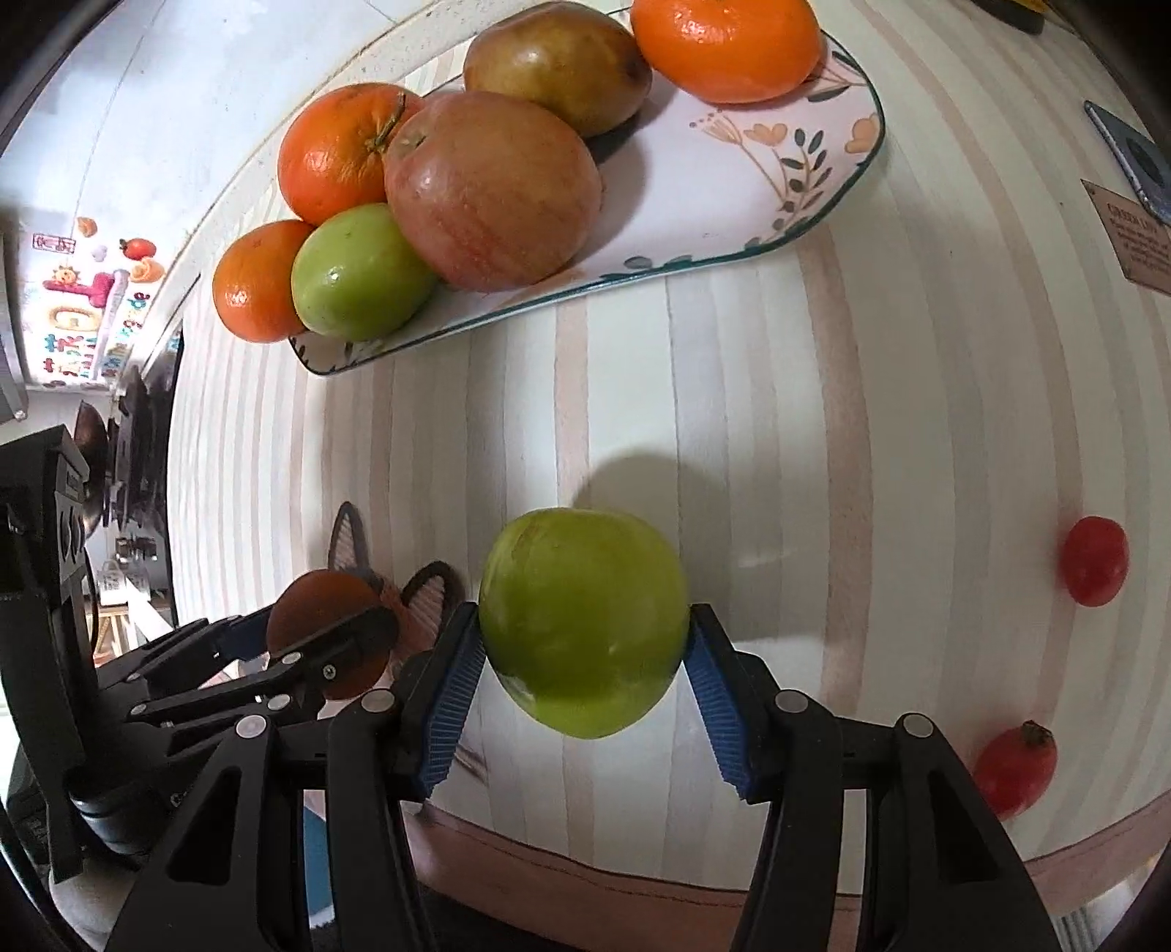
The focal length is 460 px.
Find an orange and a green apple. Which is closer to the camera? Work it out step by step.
Orange: at (254, 272), depth ~ 13.0 cm
Green apple: at (583, 596), depth ~ 8.8 cm
Depths: 8.8 < 13.0
Closer to the camera: green apple
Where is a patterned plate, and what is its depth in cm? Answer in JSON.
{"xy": [705, 183], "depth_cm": 11.3}
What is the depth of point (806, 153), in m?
0.10
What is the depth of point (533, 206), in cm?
9.3
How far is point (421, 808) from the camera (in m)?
0.17
